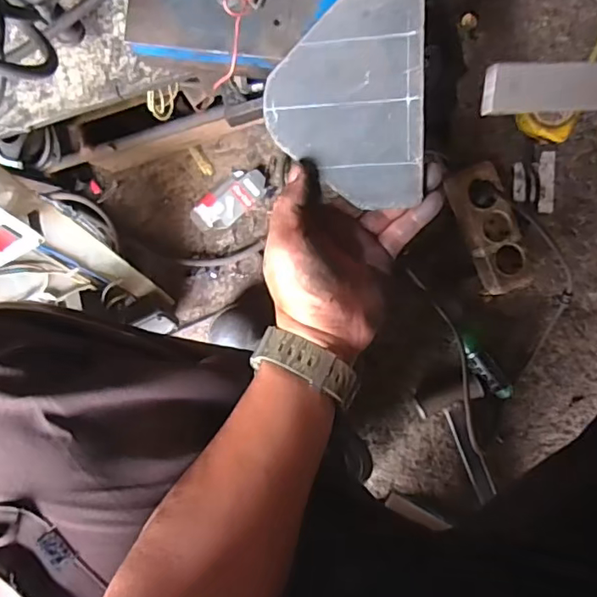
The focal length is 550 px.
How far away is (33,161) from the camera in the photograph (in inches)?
25.09

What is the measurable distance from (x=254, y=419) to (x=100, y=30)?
1.079 ft

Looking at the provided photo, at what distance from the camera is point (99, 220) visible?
2.401 ft

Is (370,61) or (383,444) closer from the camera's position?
(370,61)

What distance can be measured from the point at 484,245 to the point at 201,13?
17.46 inches

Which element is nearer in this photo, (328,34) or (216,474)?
(216,474)

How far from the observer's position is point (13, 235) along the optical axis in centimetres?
49.3

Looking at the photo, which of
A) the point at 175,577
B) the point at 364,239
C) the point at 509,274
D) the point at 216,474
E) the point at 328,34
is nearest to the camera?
the point at 175,577

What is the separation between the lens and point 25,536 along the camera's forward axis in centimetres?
30.2

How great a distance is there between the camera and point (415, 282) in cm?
72.7

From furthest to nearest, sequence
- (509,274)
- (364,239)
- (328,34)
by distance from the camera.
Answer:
(509,274), (364,239), (328,34)

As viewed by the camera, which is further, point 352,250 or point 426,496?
point 426,496

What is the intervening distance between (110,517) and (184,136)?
20.30 inches

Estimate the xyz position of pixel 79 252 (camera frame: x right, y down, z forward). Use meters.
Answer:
(-0.237, -0.049, 0.589)

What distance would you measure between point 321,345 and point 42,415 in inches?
6.78

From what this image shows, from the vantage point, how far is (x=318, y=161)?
1.266 ft

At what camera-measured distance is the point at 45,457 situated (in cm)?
30.4

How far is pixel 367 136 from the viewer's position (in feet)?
1.245

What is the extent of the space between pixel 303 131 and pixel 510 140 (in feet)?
1.428

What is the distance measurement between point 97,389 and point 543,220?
0.618m

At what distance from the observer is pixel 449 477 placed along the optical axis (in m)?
0.743

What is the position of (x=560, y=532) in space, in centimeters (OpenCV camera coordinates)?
(17.9, 16.1, 38.2)

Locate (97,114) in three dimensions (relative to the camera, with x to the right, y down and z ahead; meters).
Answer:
(-0.243, -0.220, 0.662)
